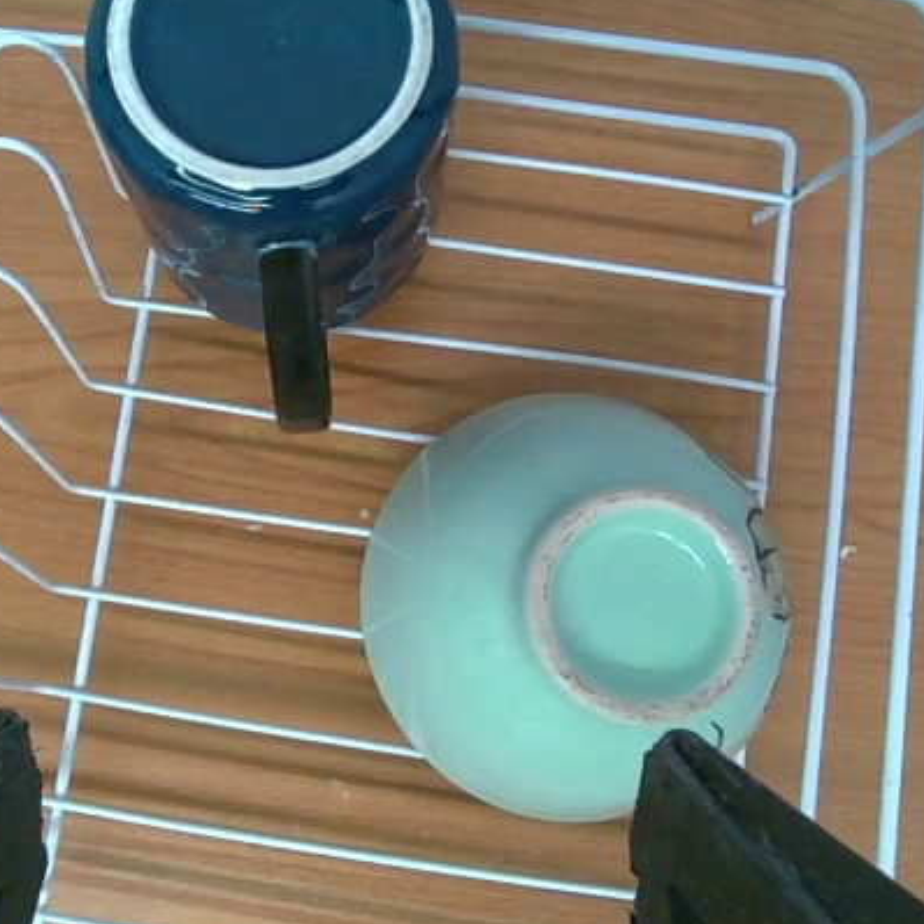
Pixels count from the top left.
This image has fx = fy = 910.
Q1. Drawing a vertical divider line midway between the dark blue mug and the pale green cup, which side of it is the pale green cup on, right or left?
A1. right

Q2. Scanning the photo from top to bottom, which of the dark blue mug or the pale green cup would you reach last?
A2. the pale green cup

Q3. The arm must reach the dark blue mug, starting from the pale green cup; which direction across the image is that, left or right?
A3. left

